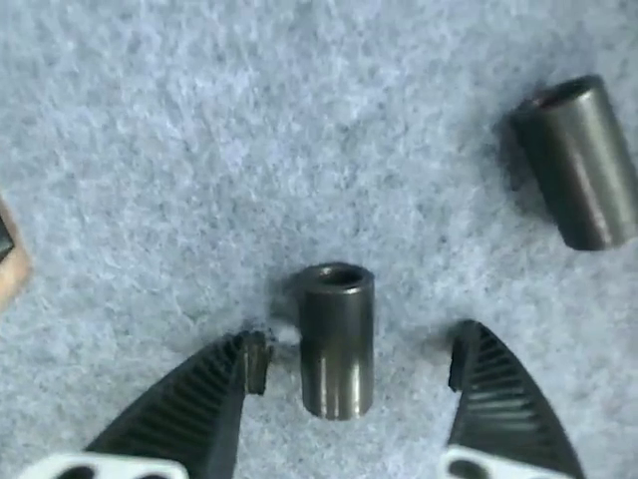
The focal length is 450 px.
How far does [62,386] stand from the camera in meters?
0.135

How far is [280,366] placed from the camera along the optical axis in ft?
0.440

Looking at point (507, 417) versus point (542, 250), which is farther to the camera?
point (542, 250)

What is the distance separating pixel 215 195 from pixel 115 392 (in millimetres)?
70

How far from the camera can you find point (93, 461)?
7.6 centimetres

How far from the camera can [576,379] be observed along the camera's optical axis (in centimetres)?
13.8

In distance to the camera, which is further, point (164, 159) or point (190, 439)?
point (164, 159)

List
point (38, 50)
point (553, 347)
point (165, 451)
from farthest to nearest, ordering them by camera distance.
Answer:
point (553, 347)
point (38, 50)
point (165, 451)

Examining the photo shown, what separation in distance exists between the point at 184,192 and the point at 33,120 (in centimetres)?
3.9

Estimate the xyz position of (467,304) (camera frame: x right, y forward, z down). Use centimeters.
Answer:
(4.0, 12.9, 1.9)

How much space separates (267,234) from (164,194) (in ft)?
0.092

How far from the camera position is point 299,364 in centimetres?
13.4

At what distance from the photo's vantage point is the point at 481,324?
0.125m

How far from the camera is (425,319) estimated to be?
0.428 ft

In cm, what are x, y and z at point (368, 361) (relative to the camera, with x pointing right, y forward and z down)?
(1.1, 11.8, 3.2)

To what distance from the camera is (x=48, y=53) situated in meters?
0.104

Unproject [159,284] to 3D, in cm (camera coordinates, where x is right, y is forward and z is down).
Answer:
(-4.6, 12.5, 1.3)

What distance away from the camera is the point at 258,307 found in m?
0.128

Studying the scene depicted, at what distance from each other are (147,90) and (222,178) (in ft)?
0.087

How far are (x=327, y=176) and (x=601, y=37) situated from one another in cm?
7.2

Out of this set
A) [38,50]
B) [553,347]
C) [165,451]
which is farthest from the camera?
[553,347]

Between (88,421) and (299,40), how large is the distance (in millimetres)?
127
